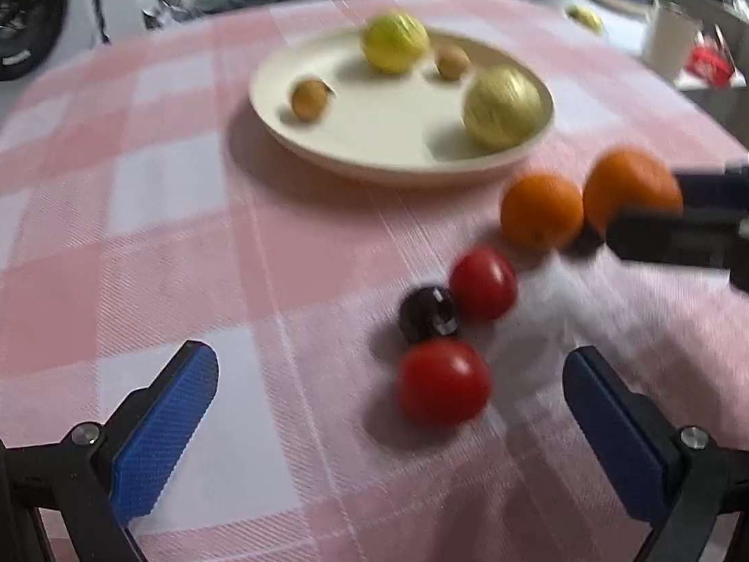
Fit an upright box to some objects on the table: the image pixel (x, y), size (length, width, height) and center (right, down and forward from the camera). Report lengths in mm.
red cherry tomato: [445, 382]; [29, 25, 29]; [22, 39, 140] mm
red cherry tomato: [483, 283]; [26, 23, 25]; [42, 6, 166] mm

